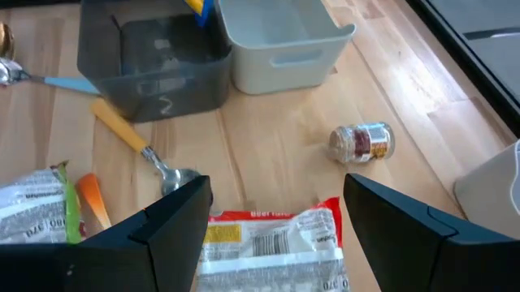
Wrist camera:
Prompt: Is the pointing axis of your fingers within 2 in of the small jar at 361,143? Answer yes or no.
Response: no

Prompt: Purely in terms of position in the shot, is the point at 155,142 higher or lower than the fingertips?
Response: higher

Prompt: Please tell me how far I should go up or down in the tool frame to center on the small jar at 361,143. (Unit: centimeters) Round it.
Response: down 4 cm

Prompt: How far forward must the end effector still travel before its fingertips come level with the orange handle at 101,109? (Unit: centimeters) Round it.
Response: 20 cm

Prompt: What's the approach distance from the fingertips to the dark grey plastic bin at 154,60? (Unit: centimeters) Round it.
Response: 27 cm

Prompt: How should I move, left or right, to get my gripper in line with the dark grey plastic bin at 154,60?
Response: left

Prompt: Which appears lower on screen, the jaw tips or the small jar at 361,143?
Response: the jaw tips

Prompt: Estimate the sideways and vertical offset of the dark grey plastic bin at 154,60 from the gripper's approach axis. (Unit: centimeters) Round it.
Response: left 15 cm and up 4 cm

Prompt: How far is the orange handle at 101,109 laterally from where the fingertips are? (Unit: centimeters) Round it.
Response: left 19 cm

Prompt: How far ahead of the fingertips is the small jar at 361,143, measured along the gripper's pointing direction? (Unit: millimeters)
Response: 153 mm

